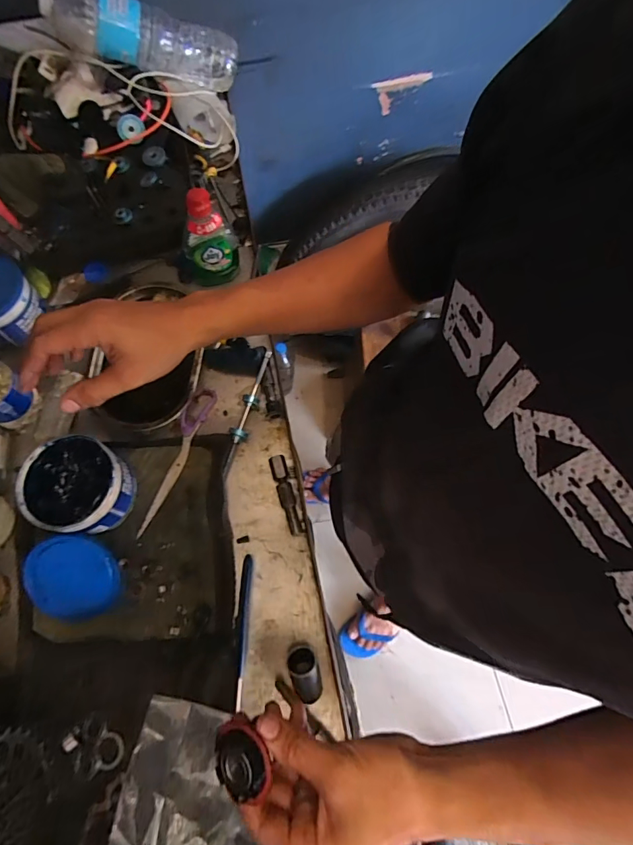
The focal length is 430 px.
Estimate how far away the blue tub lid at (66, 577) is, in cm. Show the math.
Edges: (22, 577), (122, 577)
Physical size ≈ 11.1 cm
Apparent size = 122 - 22 = 100 px
Depth = focal length · physical size / apparent size = 430 · 11.1 / 100 = 47.7 cm
